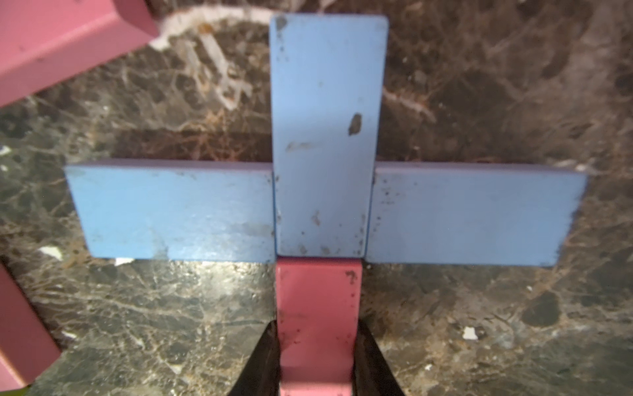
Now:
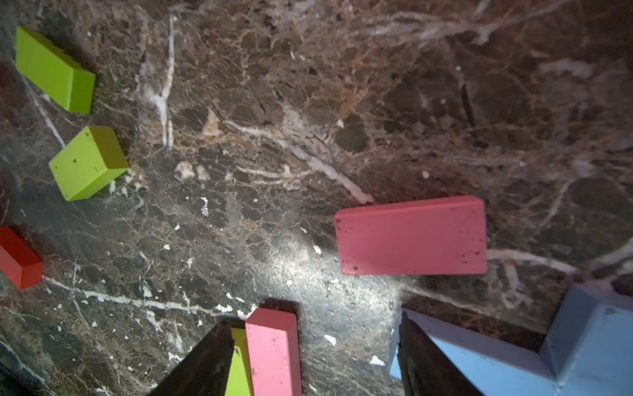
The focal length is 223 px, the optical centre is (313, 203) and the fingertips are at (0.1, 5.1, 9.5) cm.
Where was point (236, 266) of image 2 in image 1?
out of view
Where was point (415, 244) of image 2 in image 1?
out of view
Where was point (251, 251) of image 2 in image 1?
out of view
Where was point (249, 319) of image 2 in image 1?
out of view
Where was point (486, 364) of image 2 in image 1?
[186, 179]
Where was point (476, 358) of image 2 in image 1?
[173, 176]
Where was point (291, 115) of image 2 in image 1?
out of view
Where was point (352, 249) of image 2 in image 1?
out of view
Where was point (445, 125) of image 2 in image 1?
out of view
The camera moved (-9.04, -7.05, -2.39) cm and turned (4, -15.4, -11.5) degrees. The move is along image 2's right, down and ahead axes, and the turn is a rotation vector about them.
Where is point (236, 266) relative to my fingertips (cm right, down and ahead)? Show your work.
In image 1: out of view, so can't triangulate
Estimated depth ≈ 14.7 cm
Right of the camera ≈ -5.1 cm
Down from the camera ≈ 3.9 cm
Offset = (right, down, depth) - fingertips = (-5.1, 3.9, 14.7) - (0.1, 5.1, 9.5) = (-5.2, -1.2, 5.2) cm
Between the fingers? no
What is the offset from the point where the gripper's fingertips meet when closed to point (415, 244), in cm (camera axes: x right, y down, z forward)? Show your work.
In image 1: out of view, so can't triangulate
Estimated depth ≈ 9.6 cm
Right of the camera ≈ 4.4 cm
Down from the camera ≈ 1.6 cm
Offset = (right, down, depth) - fingertips = (4.4, 1.6, 9.6) - (0.1, 5.1, 9.5) = (4.3, -3.5, 0.1) cm
Between the fingers? no
